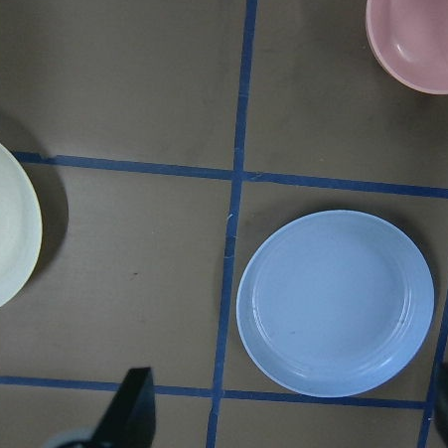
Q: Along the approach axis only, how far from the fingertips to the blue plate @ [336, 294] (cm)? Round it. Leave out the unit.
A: 32
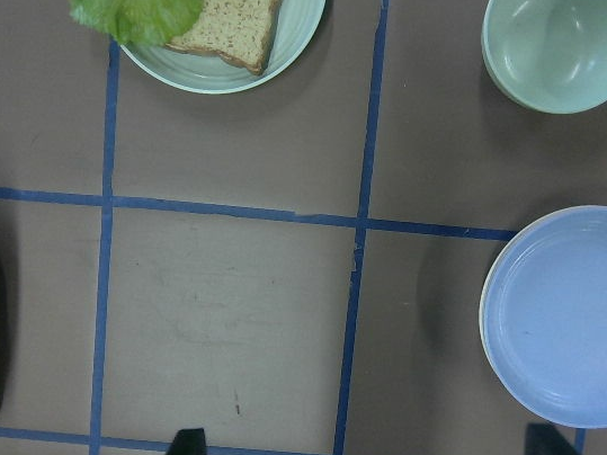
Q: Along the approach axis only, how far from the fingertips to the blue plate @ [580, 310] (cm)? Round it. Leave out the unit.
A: 34
